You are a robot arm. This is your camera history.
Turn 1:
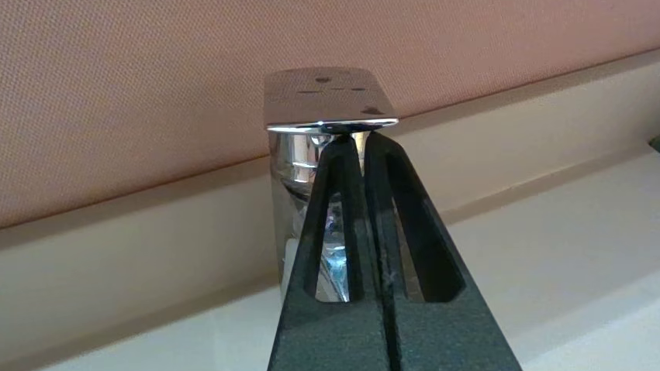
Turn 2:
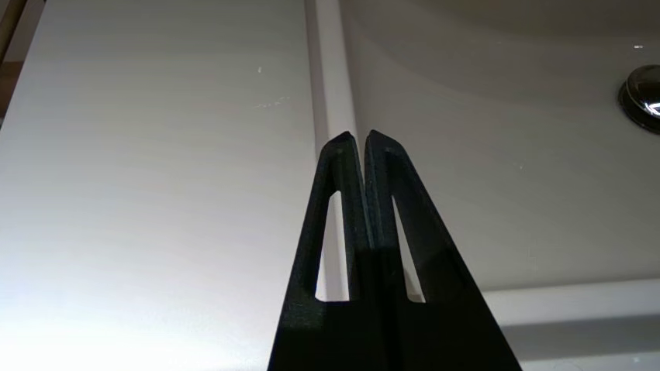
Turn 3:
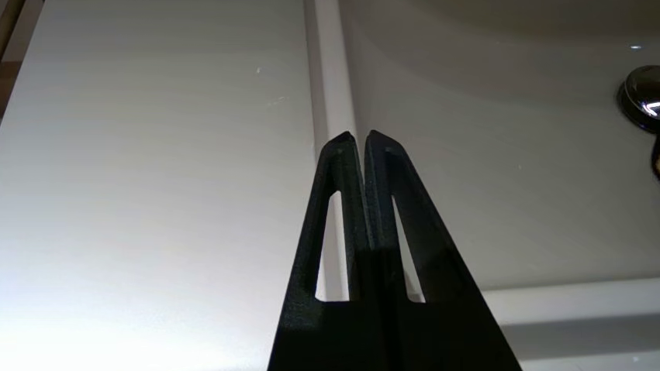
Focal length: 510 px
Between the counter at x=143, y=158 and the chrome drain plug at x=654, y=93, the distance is 0.417 meters.
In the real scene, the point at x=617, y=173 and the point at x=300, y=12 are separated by 0.284 meters, point to point.
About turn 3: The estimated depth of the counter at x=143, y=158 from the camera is 0.326 meters.
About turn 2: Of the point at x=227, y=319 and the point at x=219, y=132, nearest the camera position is the point at x=227, y=319.
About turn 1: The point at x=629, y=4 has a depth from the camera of 0.323 meters.
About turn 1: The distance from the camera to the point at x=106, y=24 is 0.198 meters.
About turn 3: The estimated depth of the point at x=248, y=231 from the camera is 0.301 meters.
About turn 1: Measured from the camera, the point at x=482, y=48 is 0.294 meters away.
